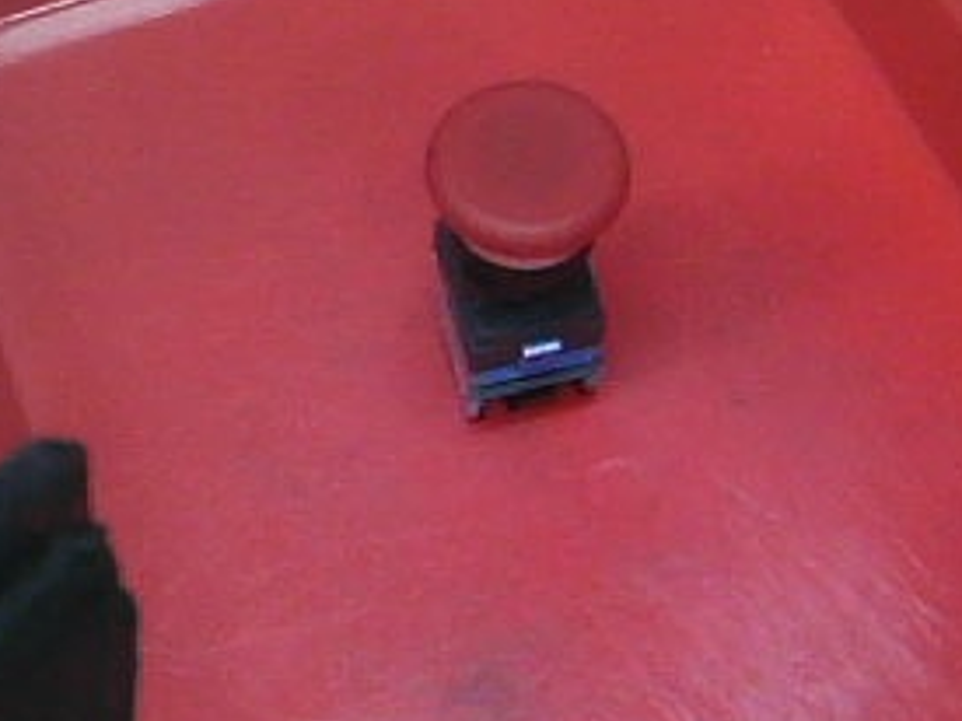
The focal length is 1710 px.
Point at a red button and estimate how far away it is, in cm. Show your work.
Pixel: (526, 162)
Opposite edges: (458, 101), (594, 237)
Span in pixels = √((594 − 458)² + (237 − 101)²) = 192 px
Physical span ≈ 3.7 cm
Distance from the camera = focal length × physical span ÷ span in pixels = 1710 × 3.7 ÷ 192 = 33.0 cm
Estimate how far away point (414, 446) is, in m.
0.364
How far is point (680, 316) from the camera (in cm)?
38.4
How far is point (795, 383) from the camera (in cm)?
37.7
